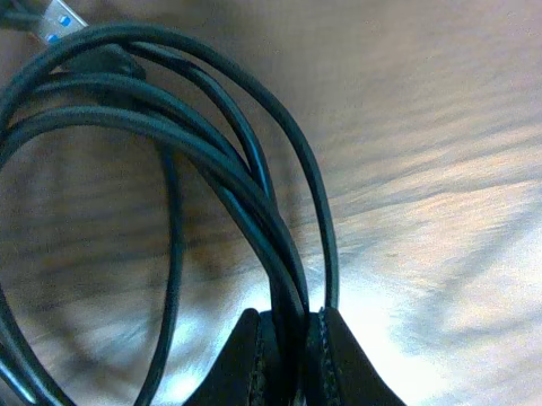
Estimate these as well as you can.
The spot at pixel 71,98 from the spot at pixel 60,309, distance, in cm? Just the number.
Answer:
7.2
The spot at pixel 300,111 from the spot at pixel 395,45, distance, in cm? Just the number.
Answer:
4.8
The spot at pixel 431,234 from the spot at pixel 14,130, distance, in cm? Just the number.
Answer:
15.4
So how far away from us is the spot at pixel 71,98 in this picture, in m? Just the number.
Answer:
0.122
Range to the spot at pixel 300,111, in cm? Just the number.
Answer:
14.0
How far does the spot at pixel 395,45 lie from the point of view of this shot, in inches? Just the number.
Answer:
5.7
